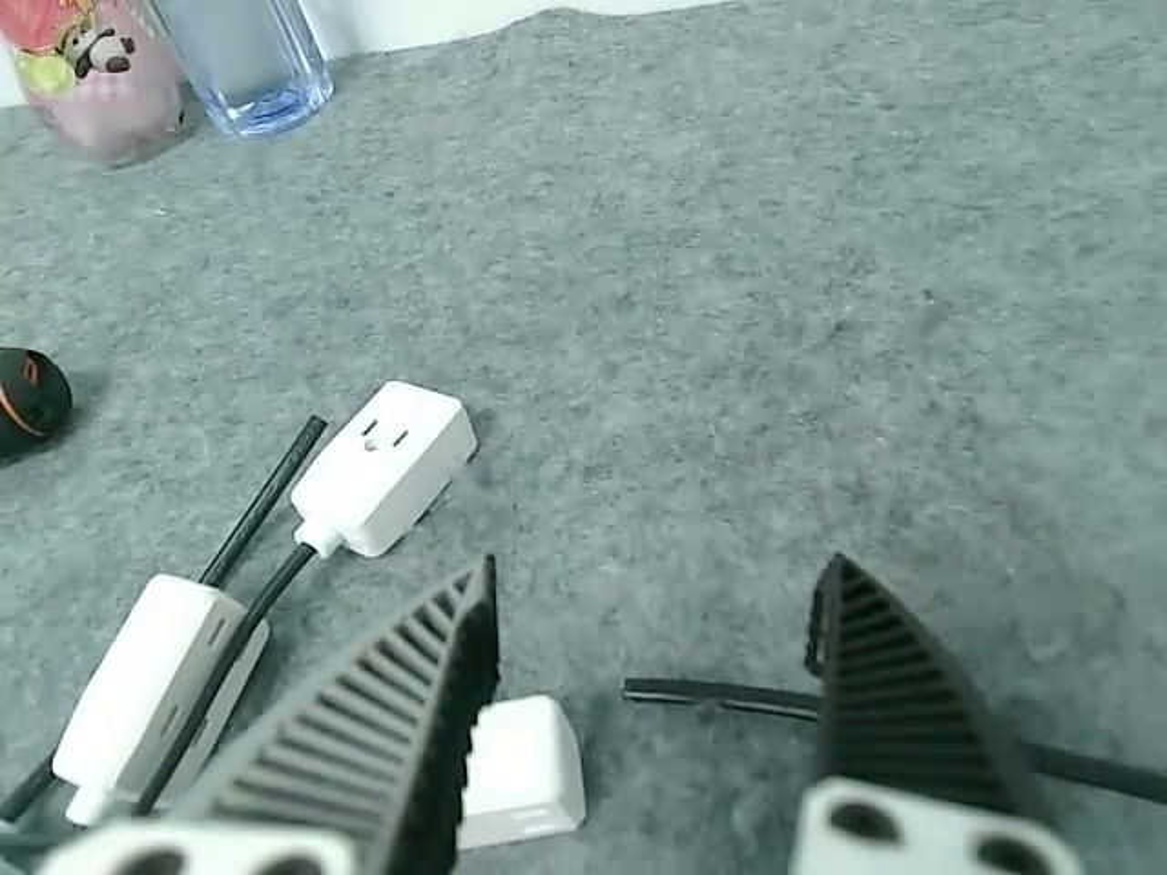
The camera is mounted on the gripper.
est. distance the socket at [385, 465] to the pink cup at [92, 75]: 26.0 centimetres
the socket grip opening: 3.3 centimetres
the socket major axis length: 5.5 centimetres
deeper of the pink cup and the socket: The pink cup
